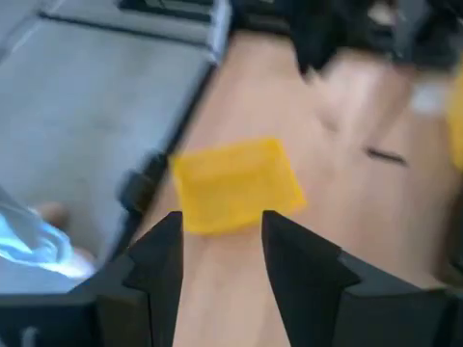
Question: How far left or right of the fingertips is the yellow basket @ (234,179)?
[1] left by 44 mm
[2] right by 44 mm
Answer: 2

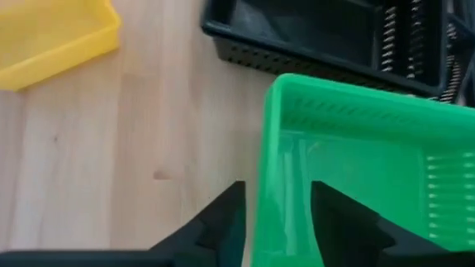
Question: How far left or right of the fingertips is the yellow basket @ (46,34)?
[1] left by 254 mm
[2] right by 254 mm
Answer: 1

